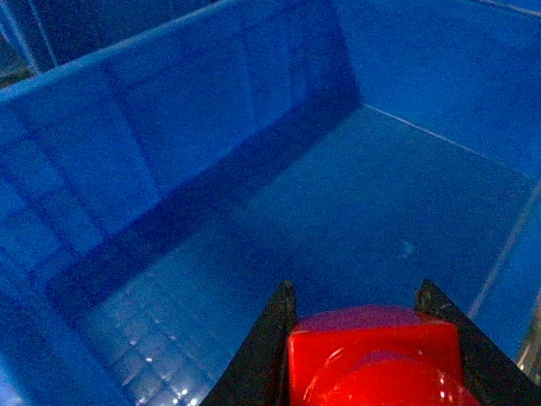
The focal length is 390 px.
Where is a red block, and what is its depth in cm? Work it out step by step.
Position in the image: (364, 358)
Opposite edges: (289, 358), (460, 358)
Size in pixels = 460 − 289 = 171 px
Actual size ≈ 3.2 cm
Depth = focal length × actual size / size in pixels = 390 × 3.2 / 171 = 7.3 cm
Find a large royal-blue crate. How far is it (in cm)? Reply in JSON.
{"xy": [351, 134], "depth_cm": 46.8}
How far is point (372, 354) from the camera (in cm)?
7.1
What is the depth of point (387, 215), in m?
0.390
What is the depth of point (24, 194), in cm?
28.6
